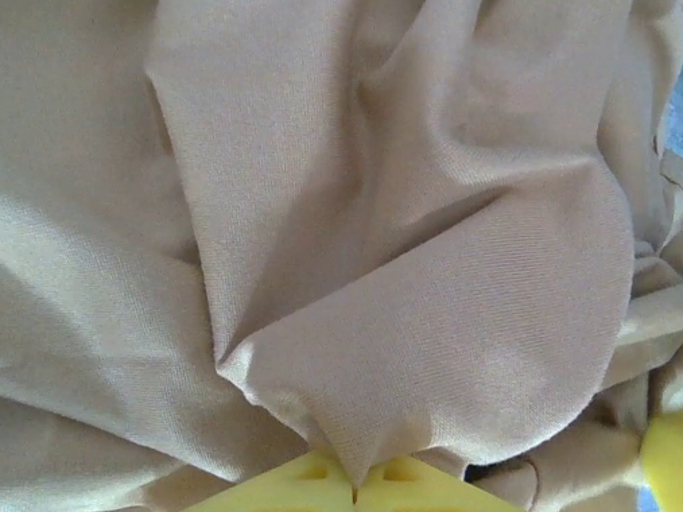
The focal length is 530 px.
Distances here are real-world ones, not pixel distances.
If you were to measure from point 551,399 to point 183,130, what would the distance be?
8.7 centimetres

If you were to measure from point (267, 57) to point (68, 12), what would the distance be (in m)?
0.046

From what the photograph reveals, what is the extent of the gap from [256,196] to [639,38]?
120mm

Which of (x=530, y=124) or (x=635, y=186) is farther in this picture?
(x=635, y=186)

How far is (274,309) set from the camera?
106mm

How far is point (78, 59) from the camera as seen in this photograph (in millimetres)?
118

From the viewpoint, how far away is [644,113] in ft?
0.466

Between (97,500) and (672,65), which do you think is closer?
(97,500)

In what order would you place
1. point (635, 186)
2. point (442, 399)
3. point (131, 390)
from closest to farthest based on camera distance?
point (442, 399), point (131, 390), point (635, 186)

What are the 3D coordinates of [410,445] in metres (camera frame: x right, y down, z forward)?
(0.011, 0.030, 0.083)

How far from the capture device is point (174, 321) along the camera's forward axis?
0.106 metres

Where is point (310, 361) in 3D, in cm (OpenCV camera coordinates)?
(-0.5, 1.7, 8.6)

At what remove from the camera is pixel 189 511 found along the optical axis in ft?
0.220

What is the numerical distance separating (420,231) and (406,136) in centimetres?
1.8

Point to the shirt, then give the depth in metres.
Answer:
(420,360), 0.085 metres

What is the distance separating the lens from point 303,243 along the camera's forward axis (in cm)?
11.0

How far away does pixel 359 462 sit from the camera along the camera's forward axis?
8.0 cm

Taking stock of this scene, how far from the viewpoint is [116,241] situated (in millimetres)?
107
